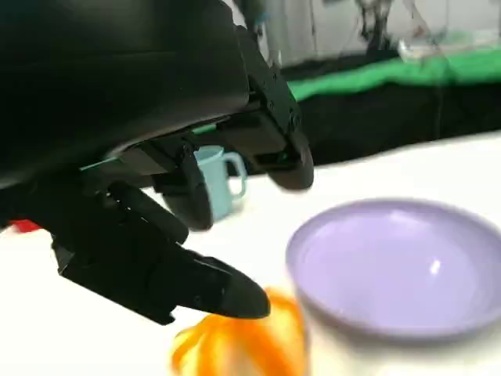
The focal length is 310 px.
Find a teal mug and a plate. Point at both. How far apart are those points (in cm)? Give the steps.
Teal mug: pixel (213, 160), depth ≈ 42.5 cm
Plate: pixel (394, 268), depth ≈ 30.1 cm
Offset across the image ≈ 22.6 cm
Depth offset = 42.5 - 30.1 = 12.4 cm
Total distance = √(offset across the image² + depth offset²) = √(22.6² + 12.4²) = 25.8 cm
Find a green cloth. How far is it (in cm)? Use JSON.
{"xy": [477, 66], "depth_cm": 72.3}
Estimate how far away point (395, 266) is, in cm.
30.1
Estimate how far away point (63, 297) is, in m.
0.374
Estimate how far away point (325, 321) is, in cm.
26.3
